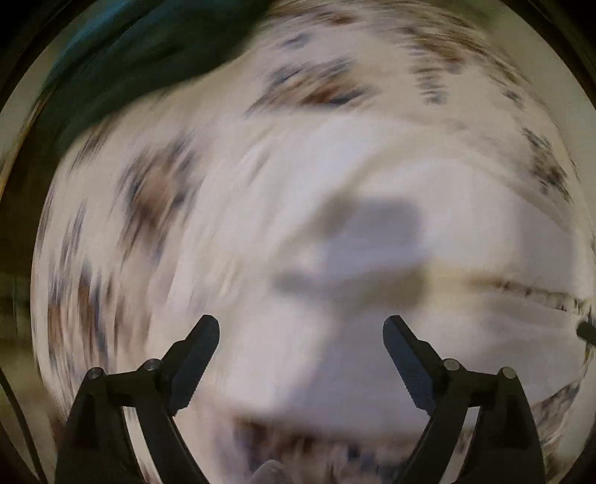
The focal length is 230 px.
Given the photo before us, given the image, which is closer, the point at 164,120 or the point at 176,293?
the point at 176,293

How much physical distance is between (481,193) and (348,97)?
0.979ft

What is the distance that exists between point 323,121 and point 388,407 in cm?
44.5

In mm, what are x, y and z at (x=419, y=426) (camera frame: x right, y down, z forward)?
(169, 244, 219)

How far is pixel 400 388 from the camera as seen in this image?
0.780 feet

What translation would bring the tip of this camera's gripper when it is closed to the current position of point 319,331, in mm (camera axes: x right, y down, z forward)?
(24, 62, 138)

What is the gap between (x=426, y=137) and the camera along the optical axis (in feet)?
1.059

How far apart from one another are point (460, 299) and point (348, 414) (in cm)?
22.0

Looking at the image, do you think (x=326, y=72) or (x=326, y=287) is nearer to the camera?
(x=326, y=287)

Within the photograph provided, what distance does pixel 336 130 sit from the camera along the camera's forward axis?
338 millimetres

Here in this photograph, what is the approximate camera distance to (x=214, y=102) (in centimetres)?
37.8

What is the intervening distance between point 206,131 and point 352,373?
1.509ft

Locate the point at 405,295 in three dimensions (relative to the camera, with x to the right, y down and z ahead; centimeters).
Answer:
(13.6, 5.6, 27.1)

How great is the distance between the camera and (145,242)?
317 mm

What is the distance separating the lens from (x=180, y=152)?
354 millimetres

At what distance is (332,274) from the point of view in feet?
0.935

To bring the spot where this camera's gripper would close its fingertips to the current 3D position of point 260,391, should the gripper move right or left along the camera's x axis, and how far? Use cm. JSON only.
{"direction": "left", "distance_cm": 5.0}

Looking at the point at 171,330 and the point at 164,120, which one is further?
the point at 164,120

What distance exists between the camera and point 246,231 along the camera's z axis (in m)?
0.308

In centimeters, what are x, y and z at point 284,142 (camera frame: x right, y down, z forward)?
(-2.5, -17.9, 34.0)

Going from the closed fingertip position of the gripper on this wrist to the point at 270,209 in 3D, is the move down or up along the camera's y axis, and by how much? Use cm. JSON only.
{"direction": "up", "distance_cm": 9.4}

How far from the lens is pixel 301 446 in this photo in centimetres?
22.6

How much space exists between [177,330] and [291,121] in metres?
0.379

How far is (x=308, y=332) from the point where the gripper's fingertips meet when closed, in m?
0.152

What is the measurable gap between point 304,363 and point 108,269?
0.378 m
